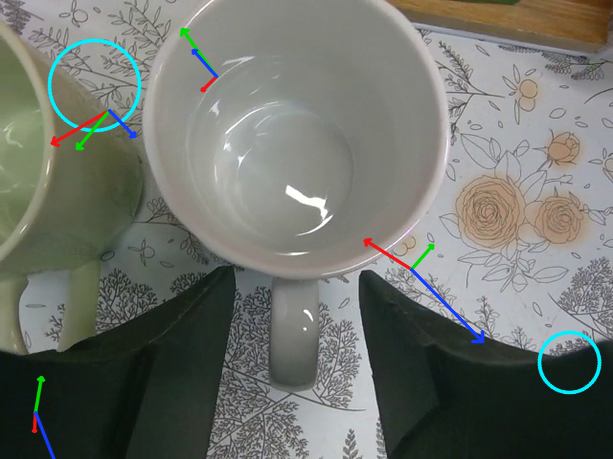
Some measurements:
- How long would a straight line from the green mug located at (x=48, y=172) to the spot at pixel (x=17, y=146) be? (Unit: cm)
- roughly 11.1 centimetres
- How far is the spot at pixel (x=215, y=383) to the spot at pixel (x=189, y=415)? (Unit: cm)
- roughly 2.8 centimetres
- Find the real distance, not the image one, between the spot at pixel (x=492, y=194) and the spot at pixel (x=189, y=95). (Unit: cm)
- roughly 16.4 centimetres
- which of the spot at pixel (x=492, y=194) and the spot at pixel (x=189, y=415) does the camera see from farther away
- the spot at pixel (x=492, y=194)
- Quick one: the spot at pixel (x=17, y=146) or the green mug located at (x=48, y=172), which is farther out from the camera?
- the spot at pixel (x=17, y=146)
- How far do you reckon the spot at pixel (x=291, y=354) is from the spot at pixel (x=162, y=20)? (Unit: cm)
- roughly 17.6 centimetres
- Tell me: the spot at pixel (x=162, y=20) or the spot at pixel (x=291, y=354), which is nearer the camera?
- the spot at pixel (x=291, y=354)
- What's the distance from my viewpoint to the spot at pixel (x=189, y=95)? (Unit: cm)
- roughly 12.0 centimetres
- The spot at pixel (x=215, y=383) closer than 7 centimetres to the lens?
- no
